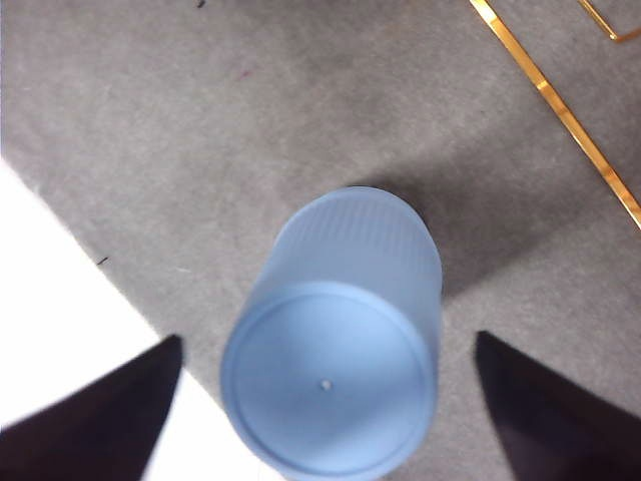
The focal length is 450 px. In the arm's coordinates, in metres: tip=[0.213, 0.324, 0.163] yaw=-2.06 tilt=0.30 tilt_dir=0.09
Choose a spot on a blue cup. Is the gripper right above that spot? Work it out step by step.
Blue cup: pixel (328, 371)
Where the gripper would land: (332, 347)
Error right in the picture: about 0.000 m
Error up in the picture: about -0.004 m
Picture right, in the arm's axes = (cos(yaw), sin(yaw)) = (cos(-2.06), sin(-2.06)) = (-0.470, -0.883)
Picture up, in the arm's axes = (-sin(yaw), cos(yaw)) = (0.883, -0.470)
Move = error right * picture right + error up * picture up = 0.000 * (-0.470, -0.883) + (-0.004) * (0.883, -0.470) = (-0.004, 0.002) m
Goal = tip + move = (0.213, 0.324) + (-0.004, 0.002) = (0.209, 0.326) m
Length of the move = sqrt((-0.004)^2 + 0.002^2) = 0.004 m
Lined up (within 0.02 m)? 0.004 < 0.02, so yes
